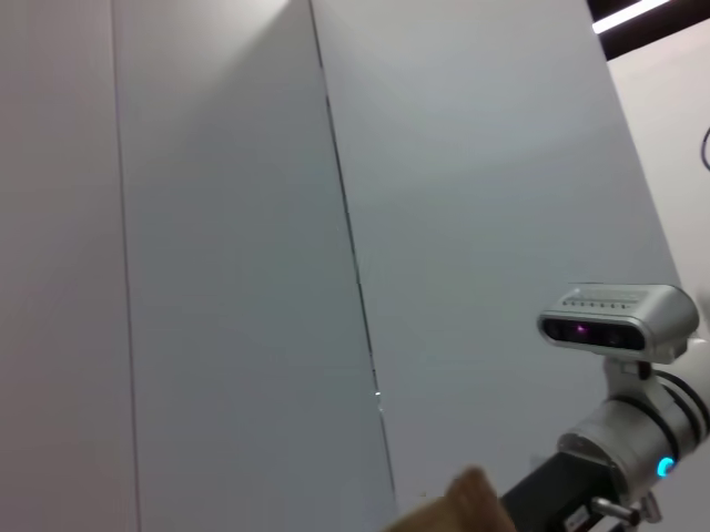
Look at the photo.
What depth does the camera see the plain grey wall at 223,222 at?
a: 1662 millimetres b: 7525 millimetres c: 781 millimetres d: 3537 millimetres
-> c
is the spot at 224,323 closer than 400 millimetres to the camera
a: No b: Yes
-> a
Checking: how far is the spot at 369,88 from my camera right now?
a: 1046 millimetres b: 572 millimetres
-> a
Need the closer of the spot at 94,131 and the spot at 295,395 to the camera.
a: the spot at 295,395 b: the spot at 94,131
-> b
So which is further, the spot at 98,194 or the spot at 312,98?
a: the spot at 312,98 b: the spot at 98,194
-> a
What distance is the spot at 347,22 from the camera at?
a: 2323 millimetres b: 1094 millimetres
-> b
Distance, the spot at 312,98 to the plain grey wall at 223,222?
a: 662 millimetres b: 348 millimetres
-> b
